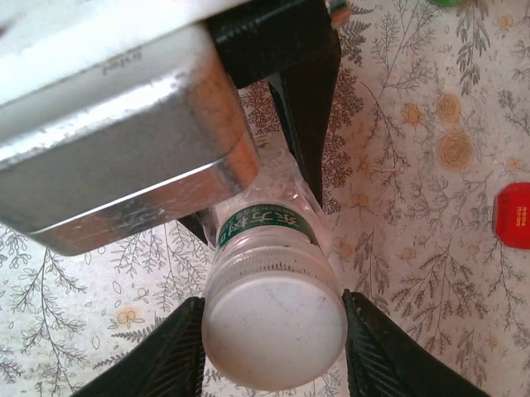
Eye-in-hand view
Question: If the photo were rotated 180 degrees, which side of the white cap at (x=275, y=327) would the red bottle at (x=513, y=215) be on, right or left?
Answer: Left.

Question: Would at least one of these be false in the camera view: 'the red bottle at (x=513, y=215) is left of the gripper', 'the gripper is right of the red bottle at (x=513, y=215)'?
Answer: Yes.

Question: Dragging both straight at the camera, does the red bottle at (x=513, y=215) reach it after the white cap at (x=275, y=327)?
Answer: Yes.

